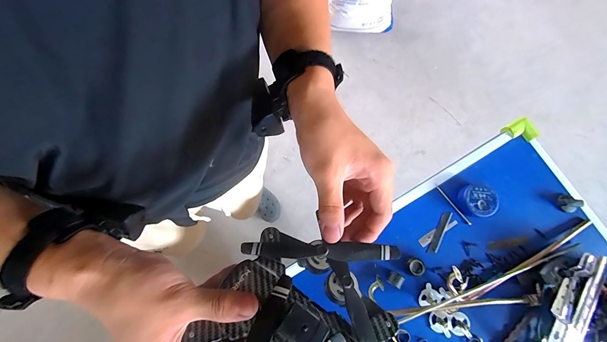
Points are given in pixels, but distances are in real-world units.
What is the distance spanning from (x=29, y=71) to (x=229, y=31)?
0.485 ft

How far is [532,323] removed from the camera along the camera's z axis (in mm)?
591

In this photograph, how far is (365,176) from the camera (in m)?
0.252

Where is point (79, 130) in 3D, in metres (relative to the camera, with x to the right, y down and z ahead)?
(-0.170, -0.031, 0.218)

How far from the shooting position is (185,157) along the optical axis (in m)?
0.328

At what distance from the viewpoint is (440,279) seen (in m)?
0.604

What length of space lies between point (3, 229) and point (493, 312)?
0.773 m

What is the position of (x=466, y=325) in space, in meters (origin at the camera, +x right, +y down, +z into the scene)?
(0.335, 0.317, 0.589)

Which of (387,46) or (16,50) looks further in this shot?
(387,46)

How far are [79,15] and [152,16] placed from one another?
41 millimetres

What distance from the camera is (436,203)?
648mm

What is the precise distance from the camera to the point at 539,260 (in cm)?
62.4

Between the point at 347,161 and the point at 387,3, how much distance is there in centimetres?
154.0

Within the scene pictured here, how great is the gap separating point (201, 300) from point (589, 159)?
202.3 cm

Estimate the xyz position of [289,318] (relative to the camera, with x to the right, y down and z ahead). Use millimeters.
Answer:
(-10, 106, 206)

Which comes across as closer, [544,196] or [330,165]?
[330,165]

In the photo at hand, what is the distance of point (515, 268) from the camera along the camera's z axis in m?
0.620

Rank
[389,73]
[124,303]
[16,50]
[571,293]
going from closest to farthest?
[16,50] < [124,303] < [571,293] < [389,73]

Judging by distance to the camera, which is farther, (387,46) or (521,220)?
(387,46)

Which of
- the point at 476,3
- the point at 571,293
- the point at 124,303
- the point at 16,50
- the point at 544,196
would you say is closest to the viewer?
the point at 16,50

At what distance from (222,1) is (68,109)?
139 millimetres

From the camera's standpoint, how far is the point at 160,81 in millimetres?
236

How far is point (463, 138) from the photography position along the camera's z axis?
1483 mm
